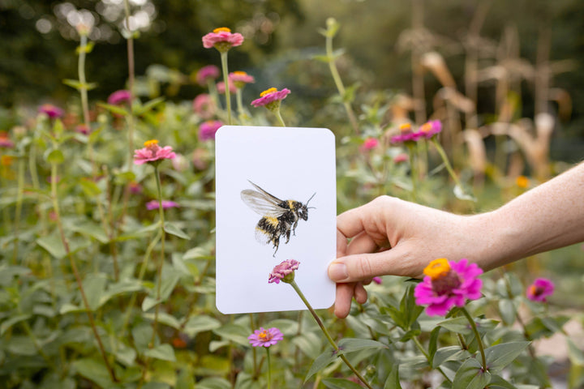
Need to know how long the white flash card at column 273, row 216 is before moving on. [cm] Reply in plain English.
A ruler laid along the white flash card at column 273, row 216 would read about 16.3 centimetres.
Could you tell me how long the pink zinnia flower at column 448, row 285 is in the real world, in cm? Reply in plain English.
Based on the photo, the length of the pink zinnia flower at column 448, row 285 is estimated at 5.1 centimetres.
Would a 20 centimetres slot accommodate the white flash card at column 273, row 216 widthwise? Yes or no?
Yes.
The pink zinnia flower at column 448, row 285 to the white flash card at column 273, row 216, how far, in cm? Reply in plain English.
The distance from the pink zinnia flower at column 448, row 285 to the white flash card at column 273, row 216 is 17.7 centimetres.
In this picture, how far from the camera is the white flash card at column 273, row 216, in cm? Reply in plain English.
The camera is separated from the white flash card at column 273, row 216 by 53.3 centimetres.
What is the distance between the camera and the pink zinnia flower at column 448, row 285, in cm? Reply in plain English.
The range from the camera to the pink zinnia flower at column 448, row 285 is 41.3 centimetres.
